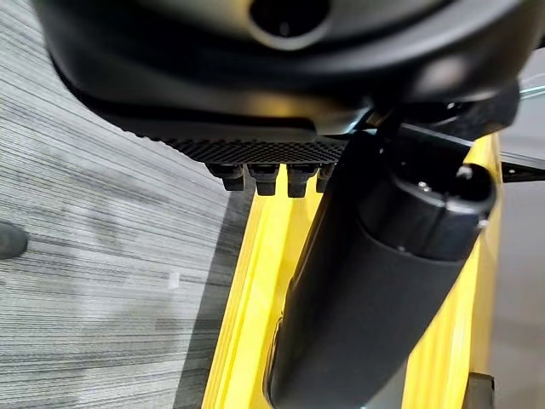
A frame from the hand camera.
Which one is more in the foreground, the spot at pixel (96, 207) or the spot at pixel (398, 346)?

The spot at pixel (398, 346).

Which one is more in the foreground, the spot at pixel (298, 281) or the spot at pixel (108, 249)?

The spot at pixel (298, 281).

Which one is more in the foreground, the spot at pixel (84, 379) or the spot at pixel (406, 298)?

The spot at pixel (406, 298).

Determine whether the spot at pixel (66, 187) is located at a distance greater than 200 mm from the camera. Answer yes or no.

Yes.

